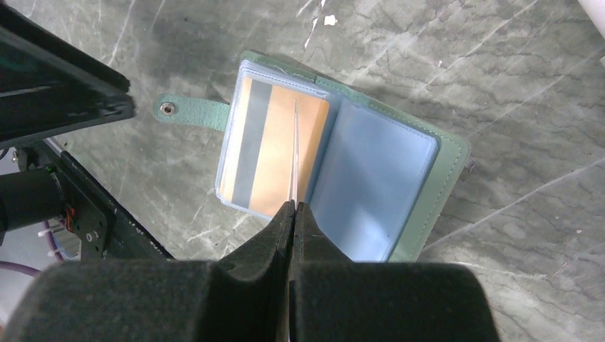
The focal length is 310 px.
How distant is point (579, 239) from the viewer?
0.144m

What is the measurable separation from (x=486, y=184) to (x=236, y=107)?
14.9 centimetres

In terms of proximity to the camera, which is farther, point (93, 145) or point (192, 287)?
point (93, 145)

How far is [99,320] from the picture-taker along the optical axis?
29mm

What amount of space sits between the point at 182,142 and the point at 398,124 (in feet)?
0.618

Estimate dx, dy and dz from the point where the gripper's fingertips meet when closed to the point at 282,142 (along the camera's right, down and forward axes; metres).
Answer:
(-0.010, -0.035, 0.040)

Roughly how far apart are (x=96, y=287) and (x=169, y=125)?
0.262 m

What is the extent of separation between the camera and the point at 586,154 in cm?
13.7

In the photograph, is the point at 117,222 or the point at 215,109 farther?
the point at 117,222

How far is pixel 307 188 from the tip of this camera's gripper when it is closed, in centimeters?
4.2

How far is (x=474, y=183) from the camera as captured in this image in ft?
0.528

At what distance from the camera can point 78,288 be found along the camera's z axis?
0.031 m

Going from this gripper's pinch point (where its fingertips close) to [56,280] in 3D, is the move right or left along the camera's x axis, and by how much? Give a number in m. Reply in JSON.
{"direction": "left", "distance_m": 0.020}

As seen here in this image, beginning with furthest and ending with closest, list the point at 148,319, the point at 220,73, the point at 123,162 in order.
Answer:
the point at 123,162 → the point at 220,73 → the point at 148,319

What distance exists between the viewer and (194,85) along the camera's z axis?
24.3 centimetres

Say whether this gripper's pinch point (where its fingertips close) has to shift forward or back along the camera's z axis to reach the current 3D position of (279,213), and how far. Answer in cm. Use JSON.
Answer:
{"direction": "back", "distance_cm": 2.4}

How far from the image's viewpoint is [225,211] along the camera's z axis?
257mm

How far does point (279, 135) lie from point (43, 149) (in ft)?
1.197

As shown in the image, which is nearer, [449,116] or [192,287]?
[192,287]

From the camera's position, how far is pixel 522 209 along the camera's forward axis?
6.02 inches

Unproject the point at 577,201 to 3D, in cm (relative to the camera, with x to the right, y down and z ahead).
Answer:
(12.5, 1.5, 14.2)

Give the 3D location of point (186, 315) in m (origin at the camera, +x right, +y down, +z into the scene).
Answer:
(-0.012, 0.014, 0.030)

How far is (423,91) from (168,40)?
0.203 meters

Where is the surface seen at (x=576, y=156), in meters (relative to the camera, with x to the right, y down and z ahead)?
(0.121, -0.006, 0.138)

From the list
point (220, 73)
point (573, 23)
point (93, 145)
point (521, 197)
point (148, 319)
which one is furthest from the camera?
point (93, 145)

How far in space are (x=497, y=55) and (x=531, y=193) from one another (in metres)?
0.068

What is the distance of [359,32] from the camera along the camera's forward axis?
173 millimetres
